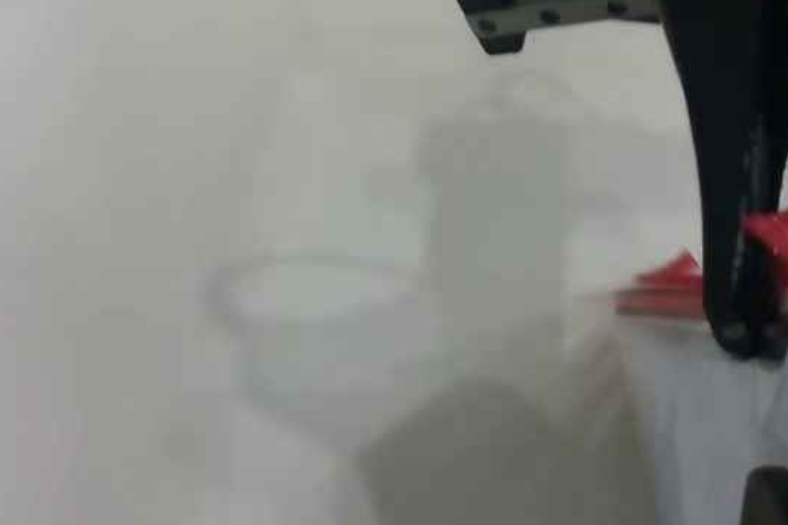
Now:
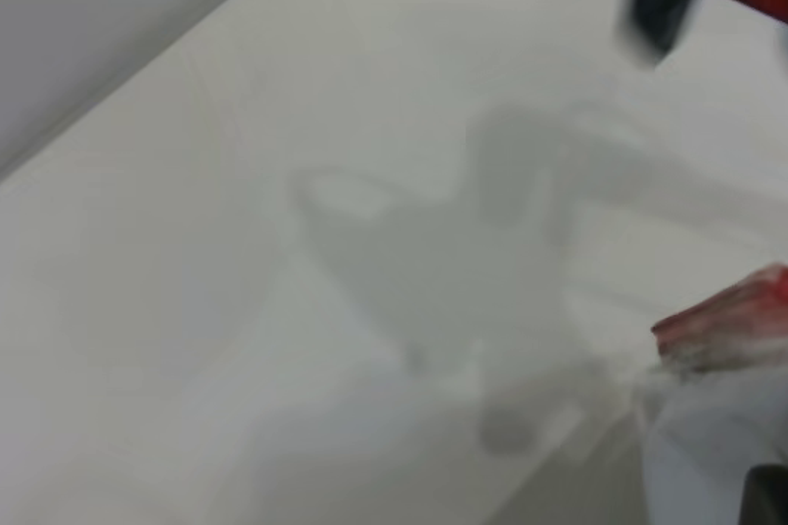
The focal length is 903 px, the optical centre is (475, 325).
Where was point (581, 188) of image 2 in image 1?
[453, 88]
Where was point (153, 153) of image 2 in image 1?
out of view
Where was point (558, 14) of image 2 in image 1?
out of view
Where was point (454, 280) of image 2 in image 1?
[319, 213]
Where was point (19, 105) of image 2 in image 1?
out of view
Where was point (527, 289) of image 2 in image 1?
[403, 211]
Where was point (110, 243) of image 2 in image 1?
out of view
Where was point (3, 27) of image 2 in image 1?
out of view
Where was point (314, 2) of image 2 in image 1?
out of view
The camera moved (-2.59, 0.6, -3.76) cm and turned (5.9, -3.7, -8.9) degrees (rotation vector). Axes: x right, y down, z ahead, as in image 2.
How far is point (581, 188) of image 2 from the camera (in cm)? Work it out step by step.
Same point in image 1: (453, 88)
Lens distortion: small
With the camera's turn undone = (453, 88) rotated by (-5.9, 3.7, 8.9) degrees = (540, 188)
Shift in x = 540 - 581 = -41 px
Pixels from centre = 540 - 475 = 65 px
Depth = (focal length × move right - pixels from centre × move ahead) / shift = (903 × (-2.59) - 65 × (-3.76)) / (-41) = (-2338.77 - (-244.4)) / (-41) = -2094.37 / (-41) = 51.1 cm
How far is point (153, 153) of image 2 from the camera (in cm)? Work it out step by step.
Same point in image 1: out of view, so can't triangulate
Depth ≈ 42.2 cm
